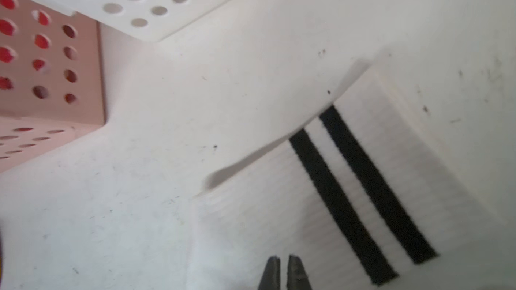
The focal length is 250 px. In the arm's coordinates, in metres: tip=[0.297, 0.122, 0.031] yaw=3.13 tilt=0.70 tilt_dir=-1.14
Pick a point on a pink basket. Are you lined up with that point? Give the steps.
Pink basket: at (14, 72)
Where the gripper would land if it went straight down: (298, 252)
Error right in the image ≈ -0.137 m
Error up in the image ≈ 0.080 m
Image right, in the arm's axes = (cos(yaw), sin(yaw)) = (cos(3.13), sin(3.13)) = (-1.000, 0.012)
Image up, in the arm's axes = (-sin(yaw), cos(yaw)) = (-0.012, -1.000)
Move = error right · image right + error up · image up = -0.137 · (-1.000, 0.012) + 0.080 · (-0.012, -1.000) = (0.136, -0.082) m
Goal = tip + move = (0.297, 0.122) + (0.136, -0.082) = (0.433, 0.040) m
Distance to move = √(0.136² + (-0.082)²) = 0.159 m
Lined up (within 0.02 m)? 0.159 ≥ 0.02, so no
